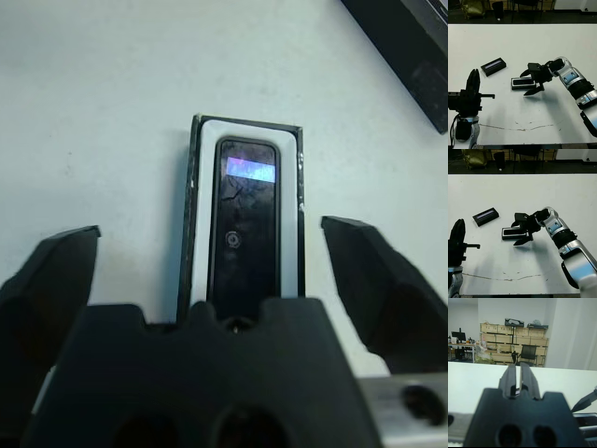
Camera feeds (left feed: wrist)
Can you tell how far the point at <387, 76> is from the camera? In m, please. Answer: 0.172 meters
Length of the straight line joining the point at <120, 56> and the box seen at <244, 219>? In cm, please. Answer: 11.1 centimeters
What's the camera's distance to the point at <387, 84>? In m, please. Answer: 0.170 meters
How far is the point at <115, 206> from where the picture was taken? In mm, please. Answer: 126 millimeters
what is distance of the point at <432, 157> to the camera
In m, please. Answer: 0.163 meters
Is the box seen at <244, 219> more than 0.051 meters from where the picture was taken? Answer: yes
